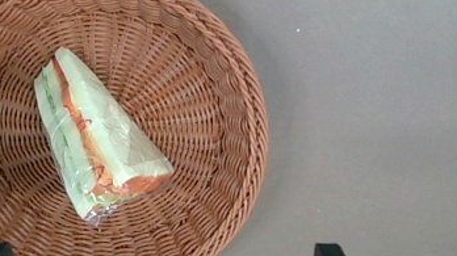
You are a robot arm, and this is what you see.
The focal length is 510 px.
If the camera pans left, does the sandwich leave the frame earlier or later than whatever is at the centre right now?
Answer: later
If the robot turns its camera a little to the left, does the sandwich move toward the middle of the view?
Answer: yes
